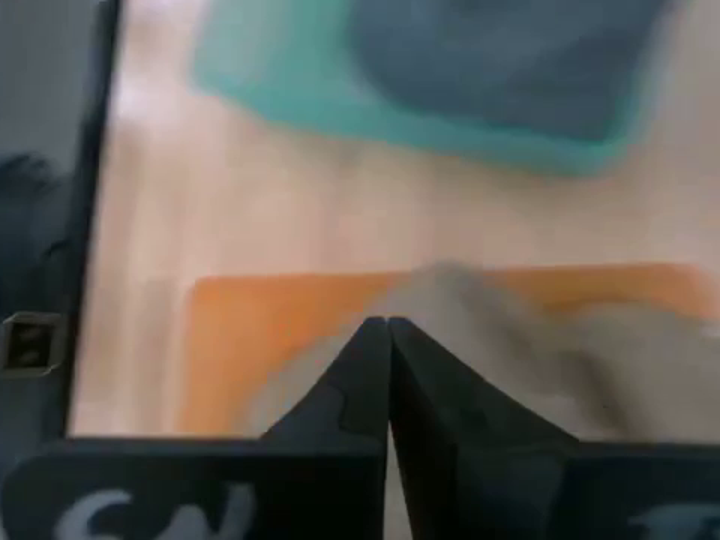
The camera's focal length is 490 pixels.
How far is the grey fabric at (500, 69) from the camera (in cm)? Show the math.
True size ≈ 16.6 cm
Opposite edges: (362, 69), (639, 69)
Size in pixels = 639 - 362 = 277 px
Depth = focal length × true size / size in pixels = 490 × 16.6 / 277 = 29.4 cm
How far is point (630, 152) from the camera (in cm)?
26.7
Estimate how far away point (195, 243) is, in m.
0.369
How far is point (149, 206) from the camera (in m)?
0.392
